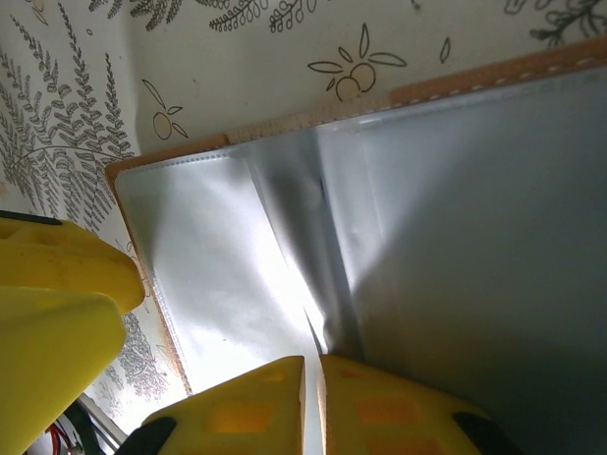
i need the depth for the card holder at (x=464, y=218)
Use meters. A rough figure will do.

~0.06 meters

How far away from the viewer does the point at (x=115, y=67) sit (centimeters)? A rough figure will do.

~12 centimeters

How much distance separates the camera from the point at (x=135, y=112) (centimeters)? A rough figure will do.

~12 centimeters

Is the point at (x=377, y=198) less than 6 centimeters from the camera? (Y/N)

N

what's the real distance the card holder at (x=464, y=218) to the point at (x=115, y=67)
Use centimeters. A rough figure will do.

~11 centimeters

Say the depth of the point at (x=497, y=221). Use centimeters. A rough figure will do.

~6 centimeters

